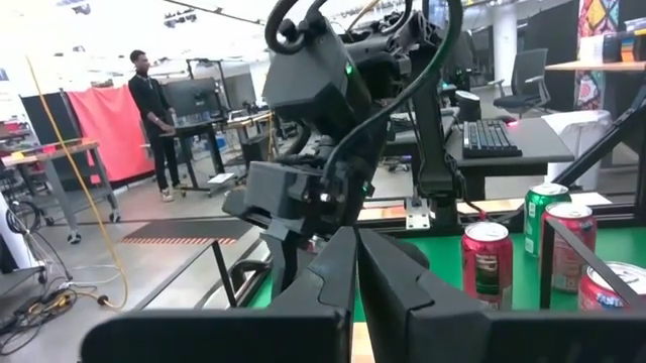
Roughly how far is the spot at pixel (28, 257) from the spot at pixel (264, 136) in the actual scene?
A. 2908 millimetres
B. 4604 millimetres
A.
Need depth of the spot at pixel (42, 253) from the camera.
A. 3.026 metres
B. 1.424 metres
A.
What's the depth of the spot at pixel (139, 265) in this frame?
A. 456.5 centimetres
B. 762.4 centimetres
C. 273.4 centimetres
C.
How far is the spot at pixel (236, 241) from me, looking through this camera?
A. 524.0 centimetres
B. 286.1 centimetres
B.
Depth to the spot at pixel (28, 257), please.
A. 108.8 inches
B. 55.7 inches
A.
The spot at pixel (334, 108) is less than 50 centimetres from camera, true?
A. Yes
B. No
A.
